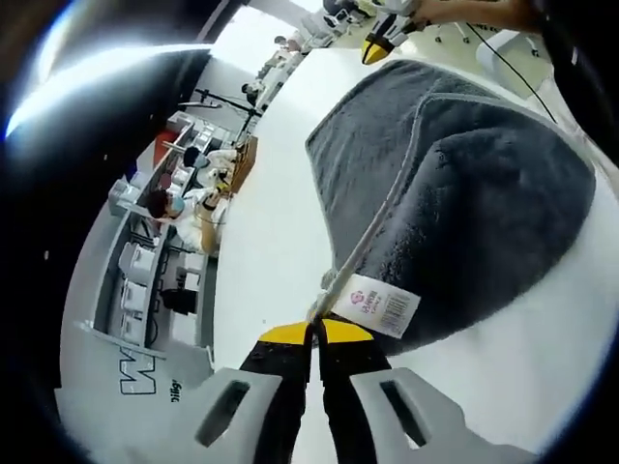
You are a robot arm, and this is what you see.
Operator: At what distance from the camera does pixel (x=338, y=216) appear? A rough figure will do.
Robot: 0.3 metres
Operator: Tell me how far into the scene pixel (x=181, y=264) sits, measured from the camera. A rough figure will do.
Robot: 2.3 metres
Operator: How far is pixel (x=182, y=253) from me, looking through this camera? A rough figure will do.
Robot: 2.4 metres
Operator: Distance between pixel (x=182, y=253) and pixel (x=228, y=95) please
A rough figure will do.
Robot: 4.4 metres
Operator: Report the point-to-point distance between pixel (x=181, y=264) and pixel (x=412, y=90). A rough figure will do.
Robot: 2.9 metres
Operator: Pixel (x=412, y=90) and pixel (x=359, y=337): which is further from the camera?
Robot: pixel (x=412, y=90)
